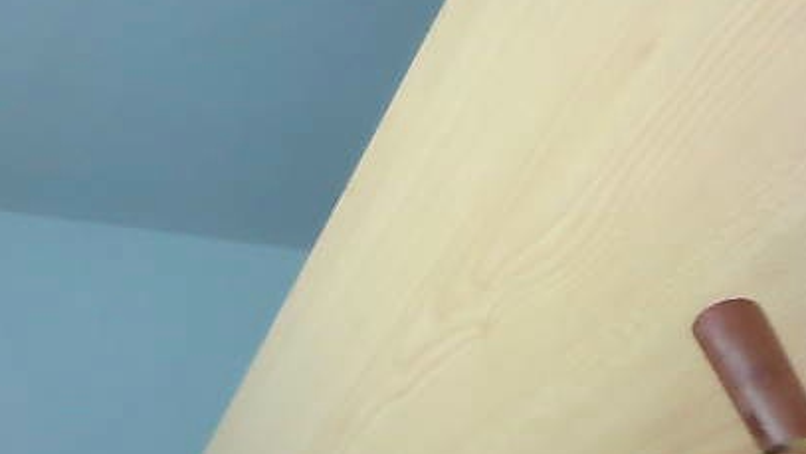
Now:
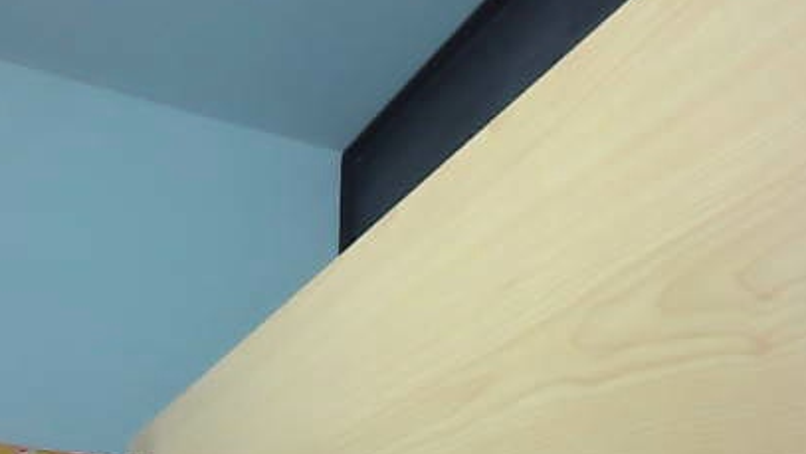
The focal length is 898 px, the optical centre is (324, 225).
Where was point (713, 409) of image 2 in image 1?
[465, 390]
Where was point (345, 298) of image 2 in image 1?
[272, 369]
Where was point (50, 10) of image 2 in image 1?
[58, 159]
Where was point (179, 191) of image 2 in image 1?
[198, 311]
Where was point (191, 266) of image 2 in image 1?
[215, 383]
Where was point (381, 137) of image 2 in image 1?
hidden
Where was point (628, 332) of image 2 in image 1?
[421, 341]
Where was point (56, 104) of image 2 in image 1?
[75, 244]
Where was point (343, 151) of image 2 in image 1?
hidden
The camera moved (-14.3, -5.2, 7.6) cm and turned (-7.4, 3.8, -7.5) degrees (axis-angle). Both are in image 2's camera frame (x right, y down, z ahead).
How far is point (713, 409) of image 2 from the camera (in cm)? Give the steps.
Match in image 1: (465, 390)
Lens distortion: small
With the camera's turn undone = (465, 390) rotated by (7.4, -3.8, 7.5) degrees = (388, 284)
Disparity in x = 388 - 713 = -325 px
Pixels from centre = 388 - 324 = 64 px
Depth = (focal length * move right - pixels from centre * move ahead) / disparity = (898 * (-14.3) - 64 * 7.6) / (-325) = (-12841.4 - 486.4) / (-325) = -13327.8 / (-325) = 41.0 cm
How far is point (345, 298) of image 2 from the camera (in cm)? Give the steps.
Match in image 1: (272, 369)
Lens distortion: small
With the camera's turn undone = (272, 369) rotated by (7.4, -3.8, 7.5) degrees = (202, 241)
Disparity in x = 202 - 345 = -143 px
Pixels from centre = 202 - 324 = -122 px
Depth = (focal length * move right - pixels from centre * move ahead) / disparity = (898 * (-14.3) - (-122) * 7.6) / (-143) = (-12841.4 - (-927.2)) / (-143) = -11914.2 / (-143) = 83.3 cm
